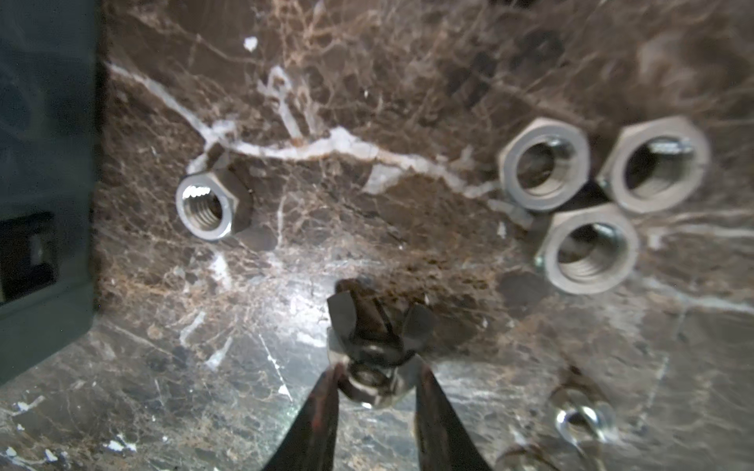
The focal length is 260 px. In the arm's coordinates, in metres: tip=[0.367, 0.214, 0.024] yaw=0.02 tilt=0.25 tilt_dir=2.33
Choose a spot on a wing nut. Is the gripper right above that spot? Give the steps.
Wing nut: at (375, 354)
Where the gripper would land: (377, 384)
Offset right in the picture ≈ -0.001 m
Offset up in the picture ≈ 0.011 m
Picture right, in the arm's axes = (cos(yaw), sin(yaw)) = (cos(0.02), sin(0.02)) = (1.000, 0.020)
Picture up, in the arm's axes = (-sin(yaw), cos(yaw)) = (-0.020, 1.000)
Move = offset right · picture right + offset up · picture up = -0.001 · (1.000, 0.020) + 0.011 · (-0.020, 1.000) = (-0.001, 0.011) m
Target = tip + move = (0.367, 0.214) + (-0.001, 0.011) = (0.366, 0.225) m
Length of the move = √((-0.001)² + 0.011²) = 0.011 m
Lined up (within 0.02 m)? 0.011 < 0.02, so yes
